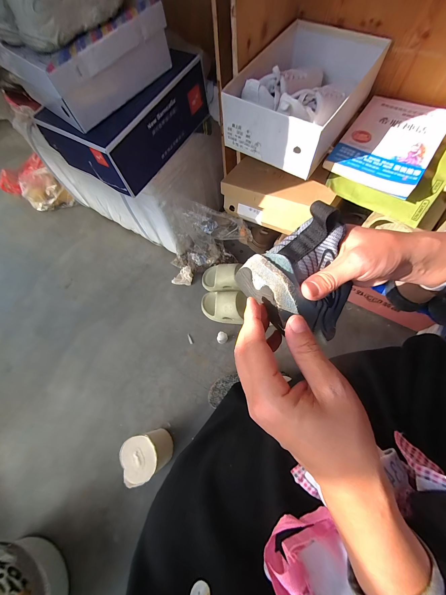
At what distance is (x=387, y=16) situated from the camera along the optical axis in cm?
41.9

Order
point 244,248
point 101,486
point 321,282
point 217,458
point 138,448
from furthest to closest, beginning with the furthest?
1. point 244,248
2. point 101,486
3. point 138,448
4. point 217,458
5. point 321,282

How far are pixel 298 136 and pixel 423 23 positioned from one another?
0.322 meters

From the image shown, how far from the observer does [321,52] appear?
0.502 metres

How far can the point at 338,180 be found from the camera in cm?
47.8

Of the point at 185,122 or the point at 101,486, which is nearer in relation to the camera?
the point at 185,122

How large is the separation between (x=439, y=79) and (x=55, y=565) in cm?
128.1

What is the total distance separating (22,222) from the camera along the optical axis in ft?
3.174

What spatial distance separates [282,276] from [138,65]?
52.7cm

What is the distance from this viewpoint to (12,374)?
73.6 centimetres

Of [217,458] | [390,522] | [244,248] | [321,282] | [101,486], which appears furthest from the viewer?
[244,248]

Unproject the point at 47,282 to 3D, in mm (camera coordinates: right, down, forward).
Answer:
(-650, -54, 864)

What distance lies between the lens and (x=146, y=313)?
0.790 meters

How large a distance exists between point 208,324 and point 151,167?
466 mm

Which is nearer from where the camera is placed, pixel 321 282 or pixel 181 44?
pixel 321 282

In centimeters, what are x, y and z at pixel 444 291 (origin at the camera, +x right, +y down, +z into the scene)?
(23.4, -0.6, 24.6)

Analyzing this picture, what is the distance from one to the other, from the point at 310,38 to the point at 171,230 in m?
0.536

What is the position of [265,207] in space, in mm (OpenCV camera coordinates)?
(99, -211, 544)

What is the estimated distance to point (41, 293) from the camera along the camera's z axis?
851 millimetres

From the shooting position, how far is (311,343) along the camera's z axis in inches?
6.77

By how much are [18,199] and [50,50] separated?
2.988ft

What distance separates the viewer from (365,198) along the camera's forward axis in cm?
47.4

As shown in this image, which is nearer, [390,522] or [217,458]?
[390,522]
